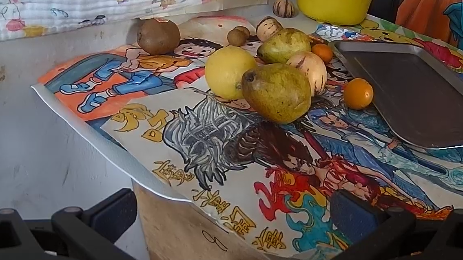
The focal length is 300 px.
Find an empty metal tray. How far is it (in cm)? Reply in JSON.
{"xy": [423, 96], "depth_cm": 35.5}
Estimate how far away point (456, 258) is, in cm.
5.5
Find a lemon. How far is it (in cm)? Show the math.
Position in the image: (230, 72)
Endpoints: (217, 95), (239, 47)
Size in the image = √((239 - 217)² + (95 - 47)²) = 53 px
Actual size ≈ 5.4 cm
Depth = focal length · actual size / size in the image = 300 · 5.4 / 53 = 30.6 cm
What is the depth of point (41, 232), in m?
0.08
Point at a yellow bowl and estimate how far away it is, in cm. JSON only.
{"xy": [331, 1], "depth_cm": 59.0}
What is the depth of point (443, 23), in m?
0.78
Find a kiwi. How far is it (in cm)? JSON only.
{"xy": [158, 35], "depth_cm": 39.4}
